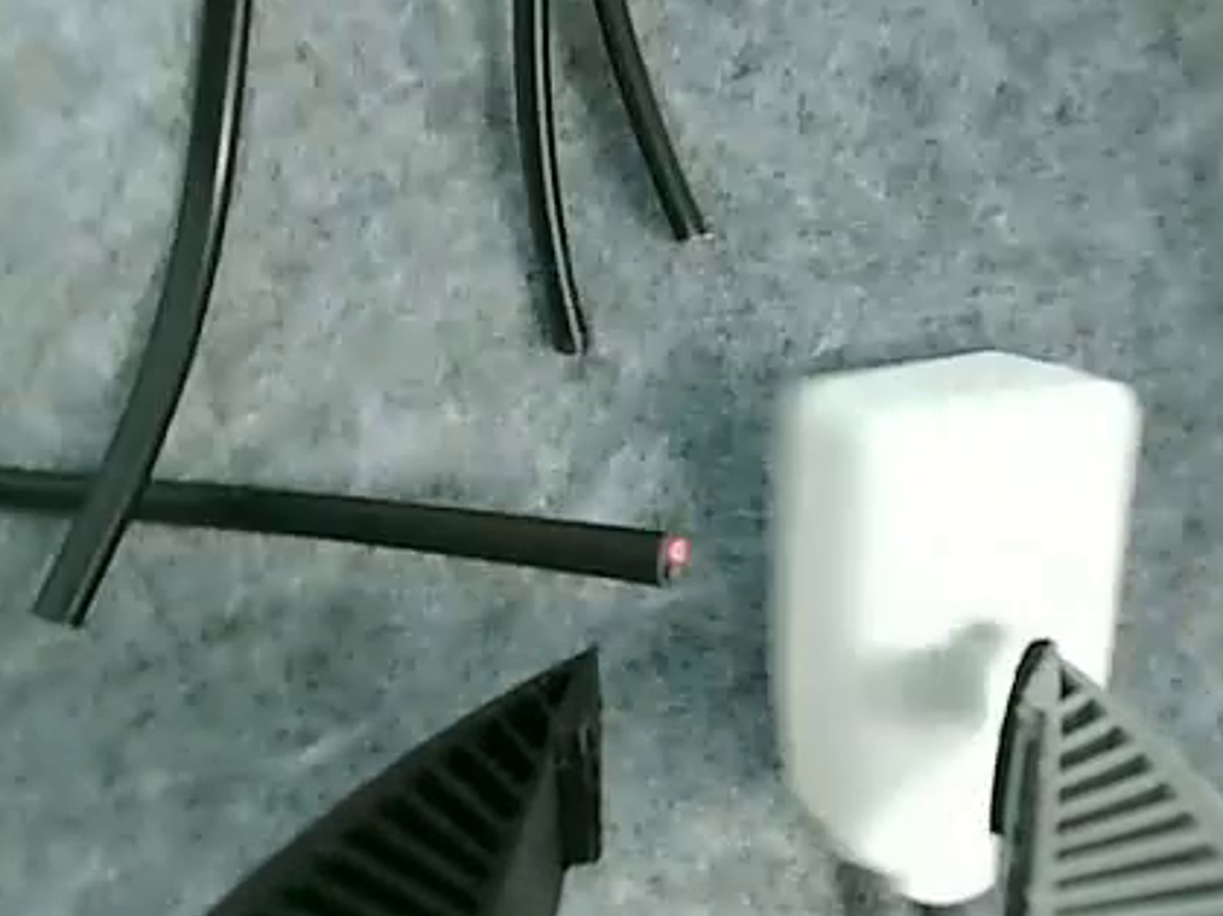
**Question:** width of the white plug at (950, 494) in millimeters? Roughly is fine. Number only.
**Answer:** 37

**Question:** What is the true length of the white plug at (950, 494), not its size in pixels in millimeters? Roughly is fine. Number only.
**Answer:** 61

